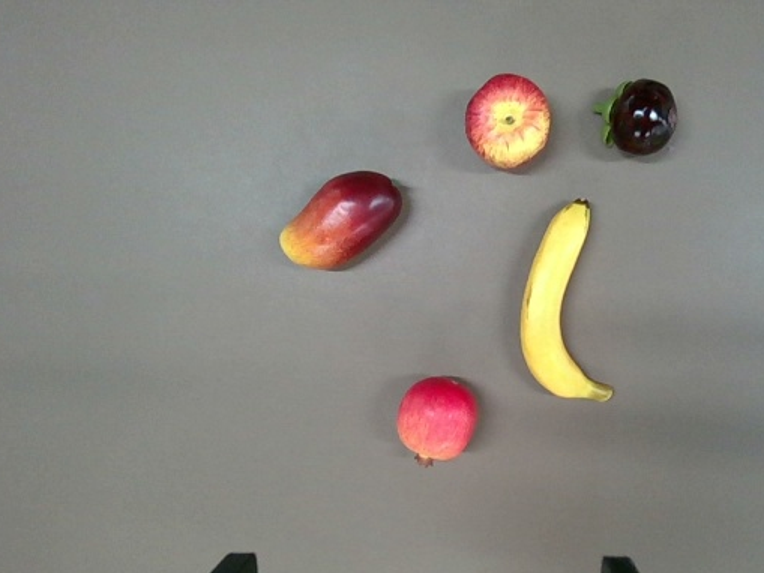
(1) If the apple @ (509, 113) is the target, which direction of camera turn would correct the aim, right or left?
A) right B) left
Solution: A)
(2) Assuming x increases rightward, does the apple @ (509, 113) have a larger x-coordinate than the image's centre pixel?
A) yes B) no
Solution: A)
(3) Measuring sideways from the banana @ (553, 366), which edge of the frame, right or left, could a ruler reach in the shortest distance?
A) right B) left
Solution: A)
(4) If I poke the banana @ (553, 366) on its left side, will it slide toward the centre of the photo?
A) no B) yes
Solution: A)
